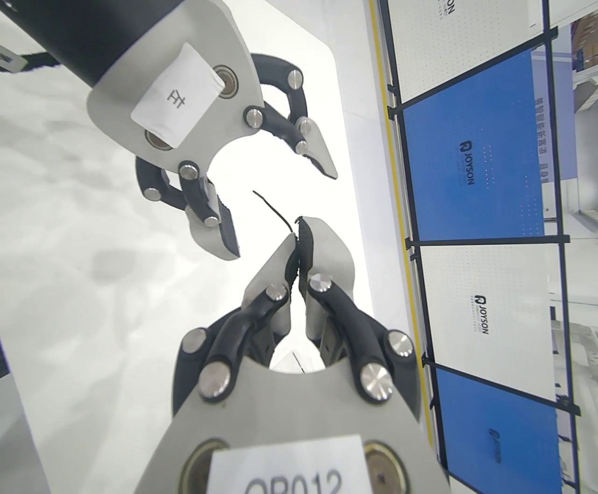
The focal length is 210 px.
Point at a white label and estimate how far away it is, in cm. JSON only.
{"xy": [173, 105], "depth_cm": 9.0}
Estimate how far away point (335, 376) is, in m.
0.061
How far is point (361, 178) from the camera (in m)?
1.752
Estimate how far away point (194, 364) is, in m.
0.066
